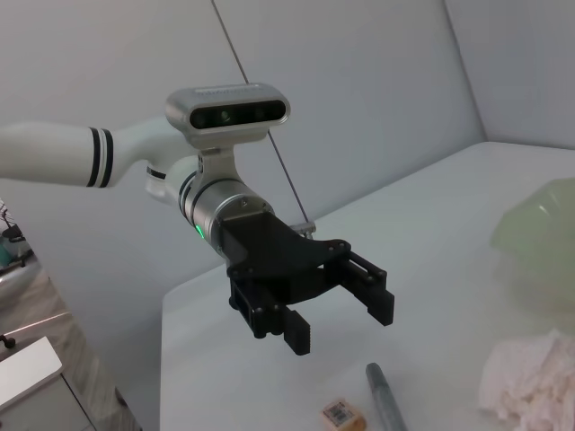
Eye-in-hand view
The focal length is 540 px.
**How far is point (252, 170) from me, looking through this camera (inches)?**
34.1 in

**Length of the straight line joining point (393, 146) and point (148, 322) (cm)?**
49.3 cm

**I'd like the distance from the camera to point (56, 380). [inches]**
52.0 in

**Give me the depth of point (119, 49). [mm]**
779 mm

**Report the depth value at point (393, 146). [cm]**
91.6 cm

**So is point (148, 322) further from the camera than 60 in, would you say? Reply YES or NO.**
NO

